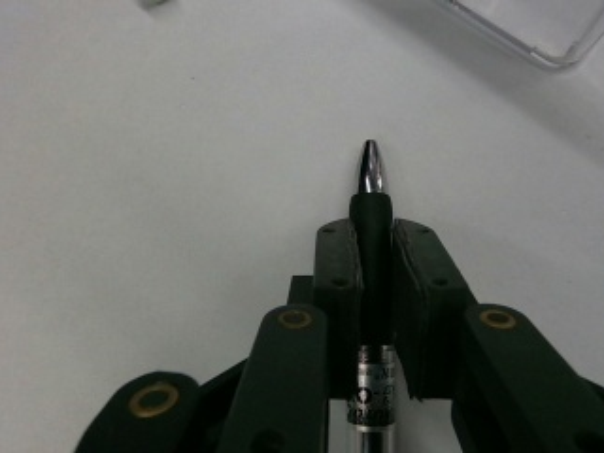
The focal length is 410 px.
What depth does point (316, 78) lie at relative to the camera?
4.98 inches

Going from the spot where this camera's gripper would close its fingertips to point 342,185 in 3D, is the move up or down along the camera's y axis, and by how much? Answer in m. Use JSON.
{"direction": "up", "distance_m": 0.018}

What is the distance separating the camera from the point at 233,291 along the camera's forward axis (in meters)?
0.116

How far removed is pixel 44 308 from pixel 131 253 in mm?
29

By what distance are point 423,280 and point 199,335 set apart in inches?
2.69

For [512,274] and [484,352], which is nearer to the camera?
[484,352]

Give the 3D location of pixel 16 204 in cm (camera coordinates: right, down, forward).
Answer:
(-8.6, -0.7, 13.0)

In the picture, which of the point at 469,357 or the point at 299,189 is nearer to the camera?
the point at 469,357

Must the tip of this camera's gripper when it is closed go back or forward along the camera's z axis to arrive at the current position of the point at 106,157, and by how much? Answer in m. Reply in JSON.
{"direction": "forward", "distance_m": 0.019}

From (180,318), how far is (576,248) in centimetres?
11.1

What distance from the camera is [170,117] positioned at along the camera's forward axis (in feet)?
0.427

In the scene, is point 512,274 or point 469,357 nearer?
point 469,357

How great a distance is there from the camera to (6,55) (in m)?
0.143

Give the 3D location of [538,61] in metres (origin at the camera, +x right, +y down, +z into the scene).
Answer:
(0.072, -0.050, 0.118)

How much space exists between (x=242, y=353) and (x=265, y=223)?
36 millimetres

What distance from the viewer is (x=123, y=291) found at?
0.120m

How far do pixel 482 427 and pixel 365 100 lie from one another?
0.093 meters

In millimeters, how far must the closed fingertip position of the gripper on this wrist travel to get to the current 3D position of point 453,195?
29

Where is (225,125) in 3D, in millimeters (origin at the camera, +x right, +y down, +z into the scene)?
(-23, -31, 127)

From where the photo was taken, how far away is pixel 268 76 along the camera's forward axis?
129 mm

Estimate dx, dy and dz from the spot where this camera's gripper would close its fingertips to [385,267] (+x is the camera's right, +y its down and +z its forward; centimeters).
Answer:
(0.0, 0.2, -2.2)

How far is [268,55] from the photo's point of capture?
13.0 centimetres

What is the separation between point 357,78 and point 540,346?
0.094m

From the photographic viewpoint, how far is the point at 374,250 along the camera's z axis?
0.090 meters

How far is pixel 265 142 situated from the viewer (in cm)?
12.4
